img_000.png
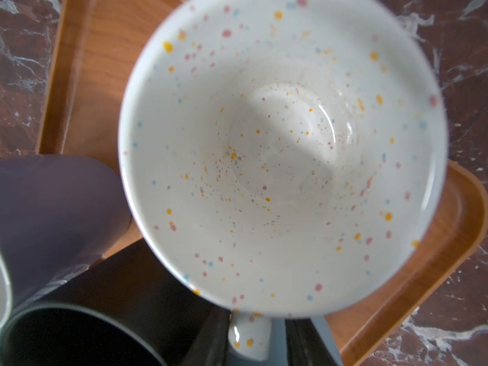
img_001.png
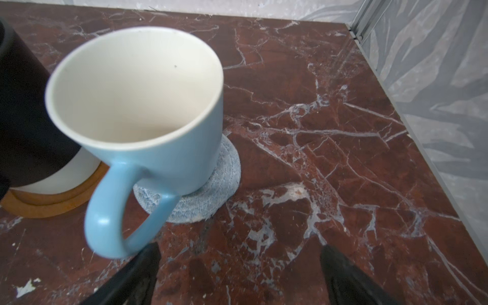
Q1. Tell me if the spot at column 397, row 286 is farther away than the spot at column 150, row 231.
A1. yes

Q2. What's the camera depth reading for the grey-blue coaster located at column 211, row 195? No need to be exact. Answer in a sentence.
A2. The range from the camera to the grey-blue coaster located at column 211, row 195 is 17 cm.

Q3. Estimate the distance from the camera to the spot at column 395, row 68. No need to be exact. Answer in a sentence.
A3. The estimated depth of the spot at column 395, row 68 from the camera is 33 cm.

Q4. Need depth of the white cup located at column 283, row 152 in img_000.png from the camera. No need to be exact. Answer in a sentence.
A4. The range from the camera to the white cup located at column 283, row 152 in img_000.png is 13 cm.

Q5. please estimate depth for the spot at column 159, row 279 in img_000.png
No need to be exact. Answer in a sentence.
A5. The distance between the camera and the spot at column 159, row 279 in img_000.png comes out to 10 cm.

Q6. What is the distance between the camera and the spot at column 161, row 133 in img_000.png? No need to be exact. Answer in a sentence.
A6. The range from the camera to the spot at column 161, row 133 in img_000.png is 7 cm.

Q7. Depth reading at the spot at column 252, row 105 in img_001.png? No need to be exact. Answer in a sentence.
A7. The distance from the camera to the spot at column 252, row 105 in img_001.png is 23 cm.

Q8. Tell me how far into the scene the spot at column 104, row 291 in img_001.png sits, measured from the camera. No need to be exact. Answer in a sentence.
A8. From the lens, the spot at column 104, row 291 in img_001.png is about 6 cm away.

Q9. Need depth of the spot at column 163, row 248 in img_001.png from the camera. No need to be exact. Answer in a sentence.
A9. The spot at column 163, row 248 in img_001.png has a depth from the camera of 15 cm.

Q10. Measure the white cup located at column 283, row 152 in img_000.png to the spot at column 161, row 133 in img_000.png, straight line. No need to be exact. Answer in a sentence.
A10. In the real scene, the white cup located at column 283, row 152 in img_000.png and the spot at column 161, row 133 in img_000.png are separated by 8 cm, point to point.

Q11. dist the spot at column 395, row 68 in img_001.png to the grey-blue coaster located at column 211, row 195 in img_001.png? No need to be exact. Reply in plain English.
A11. Straight-line distance, the spot at column 395, row 68 in img_001.png to the grey-blue coaster located at column 211, row 195 in img_001.png: 41 cm.

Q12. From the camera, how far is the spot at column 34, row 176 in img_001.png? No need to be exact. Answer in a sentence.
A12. Along the camera's viewing axis, the spot at column 34, row 176 in img_001.png is 12 cm out.

